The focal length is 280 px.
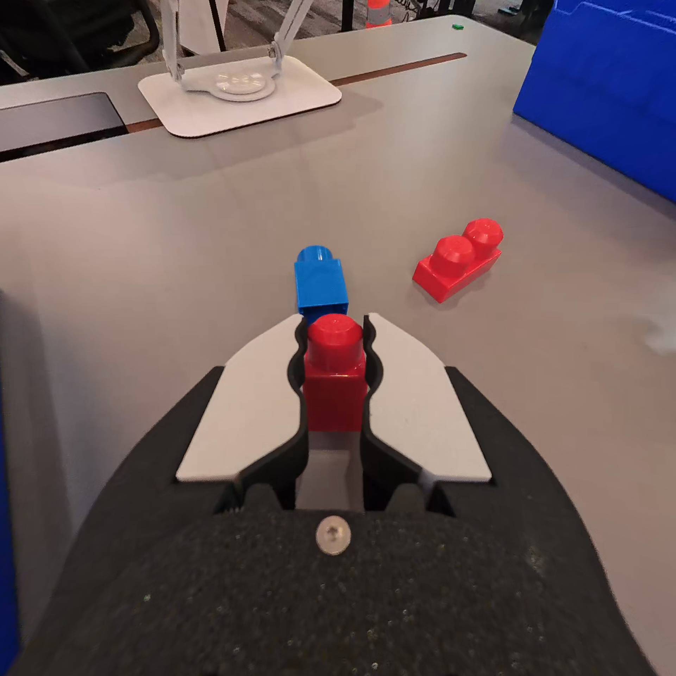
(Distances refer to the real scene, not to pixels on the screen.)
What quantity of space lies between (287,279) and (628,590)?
260mm

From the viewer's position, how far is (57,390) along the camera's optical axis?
171mm

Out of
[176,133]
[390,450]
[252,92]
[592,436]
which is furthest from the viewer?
[252,92]

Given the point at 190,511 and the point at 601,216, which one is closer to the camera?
the point at 190,511

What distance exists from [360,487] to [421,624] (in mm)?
121

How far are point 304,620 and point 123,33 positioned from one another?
1838 mm

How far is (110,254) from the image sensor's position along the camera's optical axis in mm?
225

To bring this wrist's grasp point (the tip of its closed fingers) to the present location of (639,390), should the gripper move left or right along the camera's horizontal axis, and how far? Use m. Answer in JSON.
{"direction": "right", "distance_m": 0.202}

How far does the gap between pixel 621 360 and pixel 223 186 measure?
0.359 meters

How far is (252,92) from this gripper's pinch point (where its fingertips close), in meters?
0.379

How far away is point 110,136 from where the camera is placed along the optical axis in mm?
321

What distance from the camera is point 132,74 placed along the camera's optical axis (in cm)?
38.1

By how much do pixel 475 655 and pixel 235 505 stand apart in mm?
49

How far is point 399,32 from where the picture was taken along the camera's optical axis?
51.4 centimetres

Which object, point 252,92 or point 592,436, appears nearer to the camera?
point 592,436

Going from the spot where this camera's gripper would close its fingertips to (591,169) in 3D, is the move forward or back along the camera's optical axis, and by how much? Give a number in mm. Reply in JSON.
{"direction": "forward", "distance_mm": 177}

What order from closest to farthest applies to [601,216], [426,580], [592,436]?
[426,580] < [592,436] < [601,216]

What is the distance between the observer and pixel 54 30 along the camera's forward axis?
0.897 meters

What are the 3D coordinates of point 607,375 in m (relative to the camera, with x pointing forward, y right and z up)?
(0.193, 0.183, -0.026)

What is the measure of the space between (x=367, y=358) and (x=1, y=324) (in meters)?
0.253

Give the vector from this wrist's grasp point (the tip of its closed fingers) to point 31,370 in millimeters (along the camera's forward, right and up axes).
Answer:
(33, -189, -30)

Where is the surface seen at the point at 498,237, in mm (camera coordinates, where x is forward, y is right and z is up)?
(202, 114, 72)

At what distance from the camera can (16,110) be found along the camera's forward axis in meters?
0.322

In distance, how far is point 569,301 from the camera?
22.4cm

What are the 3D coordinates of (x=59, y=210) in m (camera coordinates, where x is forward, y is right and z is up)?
(0.247, -0.242, 0.111)

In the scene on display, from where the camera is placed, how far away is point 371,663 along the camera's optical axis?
37 mm

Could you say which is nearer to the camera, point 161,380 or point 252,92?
point 161,380
